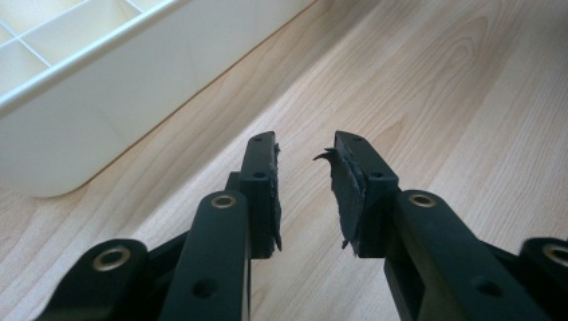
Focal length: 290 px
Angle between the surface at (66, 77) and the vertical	5 deg
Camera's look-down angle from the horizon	64 deg
